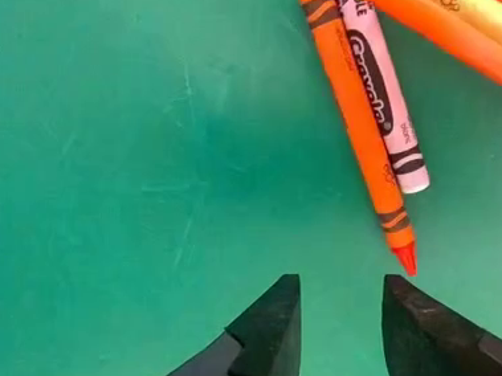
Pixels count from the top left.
To put the orange crayon near (404,249) dead centre, is aiming the camera a bit more to the right the correct fix?
A) no
B) yes
B
Which half of the photo would a careless crop have to discard to lose the thin white paper-wrapped crayon near (366,35), left or right?
A) right
B) left
A
